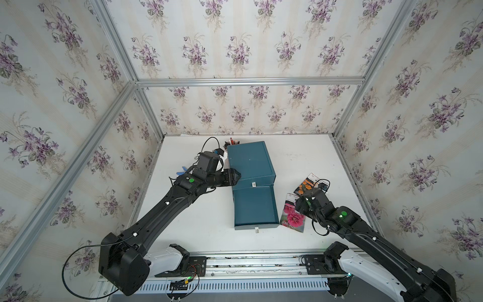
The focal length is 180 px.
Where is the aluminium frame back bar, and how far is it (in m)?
(213, 80), 0.969 m
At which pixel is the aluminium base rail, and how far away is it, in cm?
(245, 264), 76.5 cm
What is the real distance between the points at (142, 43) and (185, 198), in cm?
76.0
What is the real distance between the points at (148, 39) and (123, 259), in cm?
86.6
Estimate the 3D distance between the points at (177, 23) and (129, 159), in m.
0.677
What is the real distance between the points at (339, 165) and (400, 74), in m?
0.519
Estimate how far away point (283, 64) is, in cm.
93.3
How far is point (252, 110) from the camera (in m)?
1.134
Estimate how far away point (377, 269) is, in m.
0.542
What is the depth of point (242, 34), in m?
0.828
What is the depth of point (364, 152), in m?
1.016
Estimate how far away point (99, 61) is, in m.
0.738
